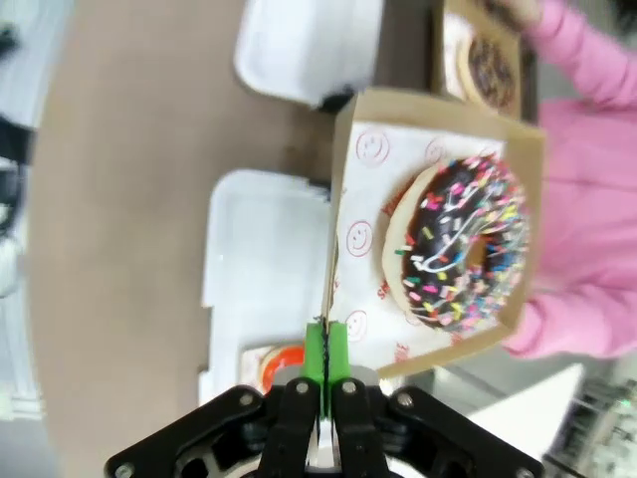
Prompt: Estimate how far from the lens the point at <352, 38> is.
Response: 0.508 meters.

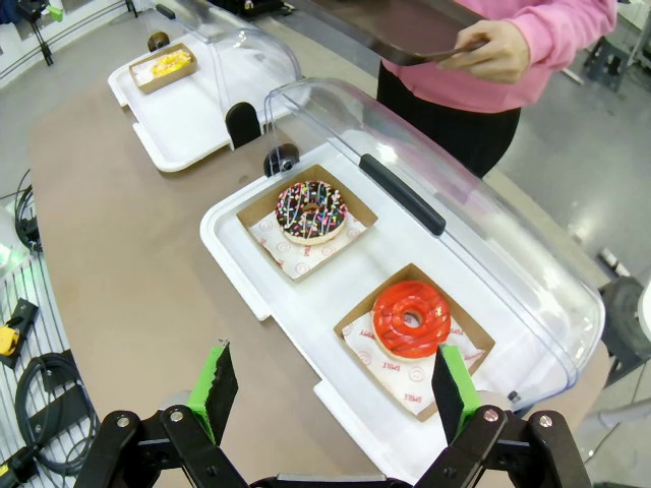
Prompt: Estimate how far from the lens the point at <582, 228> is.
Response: 1.581 meters.

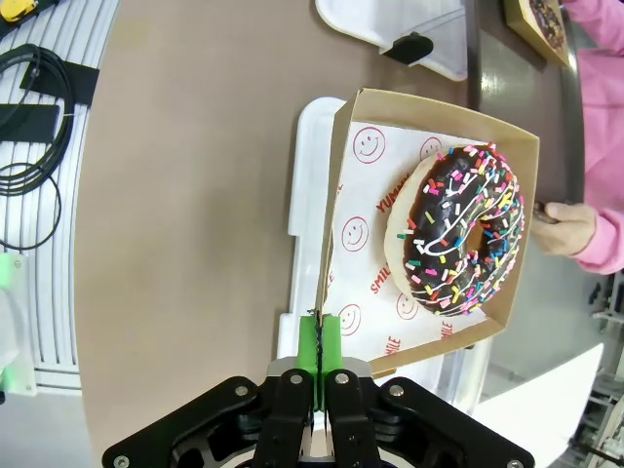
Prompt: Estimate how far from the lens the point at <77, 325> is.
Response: 0.342 meters.

